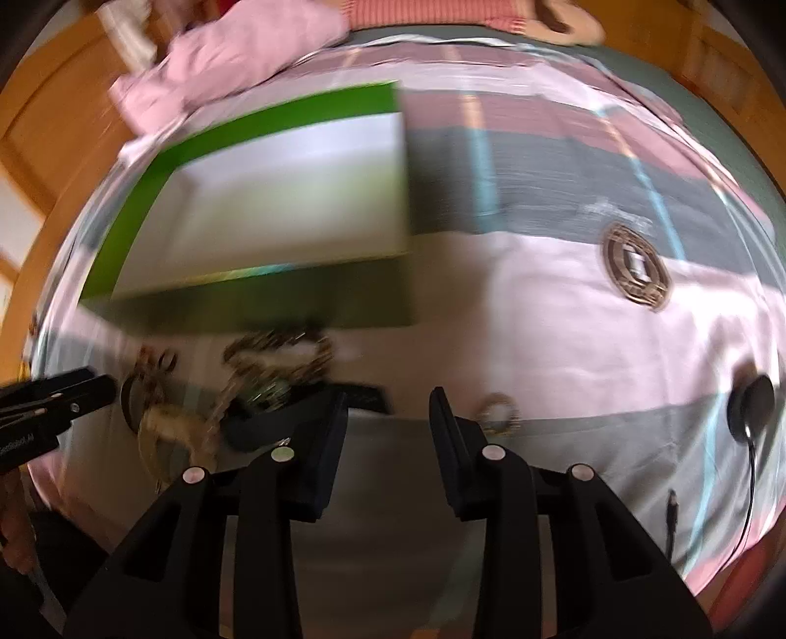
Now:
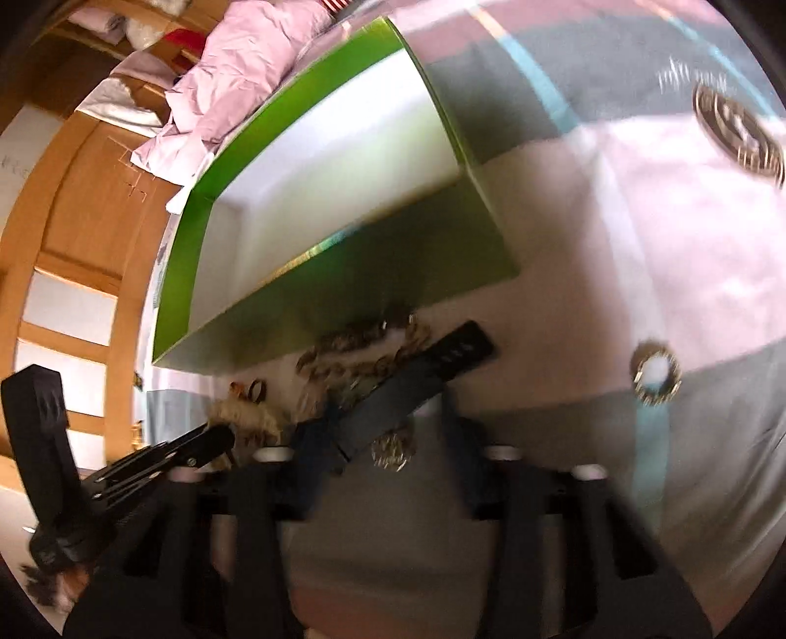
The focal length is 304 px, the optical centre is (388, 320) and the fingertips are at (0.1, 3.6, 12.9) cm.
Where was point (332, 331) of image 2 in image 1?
[252, 324]
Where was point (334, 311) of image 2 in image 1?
[258, 312]
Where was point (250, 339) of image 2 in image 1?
[171, 313]
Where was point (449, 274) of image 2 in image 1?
[364, 310]
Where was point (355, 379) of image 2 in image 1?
[272, 380]
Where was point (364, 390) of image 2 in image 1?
[276, 390]
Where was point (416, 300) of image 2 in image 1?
[330, 320]
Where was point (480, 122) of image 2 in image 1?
[423, 199]
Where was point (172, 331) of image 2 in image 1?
[99, 282]
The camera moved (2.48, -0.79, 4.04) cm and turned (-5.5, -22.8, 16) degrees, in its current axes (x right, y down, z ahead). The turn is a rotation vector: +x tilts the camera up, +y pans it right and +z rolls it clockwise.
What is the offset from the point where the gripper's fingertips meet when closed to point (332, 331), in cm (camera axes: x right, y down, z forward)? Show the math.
In image 1: (252, 324)
Lens distortion: too large to triangulate
Depth by eye ~ 17.2 cm
Right of the camera = (x - centre x) * depth / focal length = (332 - 388) * 17.2 / 304 = -3.2 cm
Down from the camera = (y - centre y) * depth / focal length = (331 - 320) * 17.2 / 304 = 0.6 cm
Offset = (right, down, depth) - fingertips = (-3.2, 0.6, 17.2) - (0.1, 3.6, 12.9) = (-3.3, -3.0, 4.3) cm
Would the fingertips close on that exact spot? no
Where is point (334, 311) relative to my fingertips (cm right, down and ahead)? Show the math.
In image 1: (258, 312)
Lens distortion: too large to triangulate
Depth by eye ~ 14.6 cm
Right of the camera = (x - centre x) * depth / focal length = (334 - 388) * 14.6 / 304 = -2.6 cm
Down from the camera = (y - centre y) * depth / focal length = (311 - 320) * 14.6 / 304 = -0.4 cm
Offset = (right, down, depth) - fingertips = (-2.6, -0.4, 14.6) - (0.1, 3.6, 12.9) = (-2.7, -4.0, 1.7) cm
Would the fingertips close on that exact spot? no
